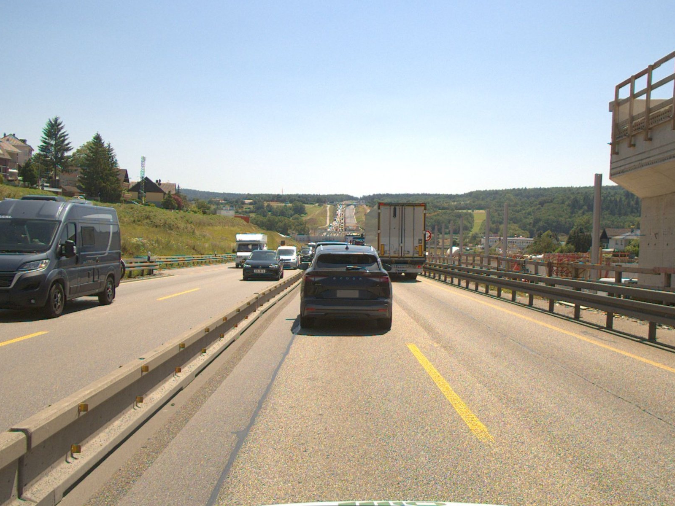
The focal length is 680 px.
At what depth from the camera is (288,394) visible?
24.0ft

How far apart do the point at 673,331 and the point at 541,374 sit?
668 centimetres

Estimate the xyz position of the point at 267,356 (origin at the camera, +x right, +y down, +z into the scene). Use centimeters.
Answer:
(-101, 144, 989)

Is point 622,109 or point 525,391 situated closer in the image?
point 525,391

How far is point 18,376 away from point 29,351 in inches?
71.8

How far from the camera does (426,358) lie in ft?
32.5

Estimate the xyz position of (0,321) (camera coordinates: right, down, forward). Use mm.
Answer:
(-6722, 1314, 13803)

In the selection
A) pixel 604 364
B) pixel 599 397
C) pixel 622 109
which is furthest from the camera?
pixel 622 109

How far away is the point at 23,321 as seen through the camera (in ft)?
46.1

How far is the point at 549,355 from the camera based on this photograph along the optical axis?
406 inches

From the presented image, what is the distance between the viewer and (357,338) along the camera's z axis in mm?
11938

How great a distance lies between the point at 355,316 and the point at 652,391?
5902 mm

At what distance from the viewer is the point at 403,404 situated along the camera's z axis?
692 centimetres

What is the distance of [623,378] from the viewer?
27.7 feet

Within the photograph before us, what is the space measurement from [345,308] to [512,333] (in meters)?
3.37

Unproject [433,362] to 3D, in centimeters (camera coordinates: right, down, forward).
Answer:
(134, 147, 953)

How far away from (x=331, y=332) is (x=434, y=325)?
2668 mm

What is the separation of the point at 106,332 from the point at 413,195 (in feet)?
83.4

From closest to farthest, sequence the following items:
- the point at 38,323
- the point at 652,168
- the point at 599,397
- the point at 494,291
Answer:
the point at 599,397 < the point at 38,323 < the point at 652,168 < the point at 494,291

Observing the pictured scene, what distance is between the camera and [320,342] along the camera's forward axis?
453 inches

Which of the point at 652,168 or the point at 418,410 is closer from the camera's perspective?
the point at 418,410

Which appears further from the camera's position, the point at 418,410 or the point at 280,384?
the point at 280,384

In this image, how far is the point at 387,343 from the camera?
449 inches
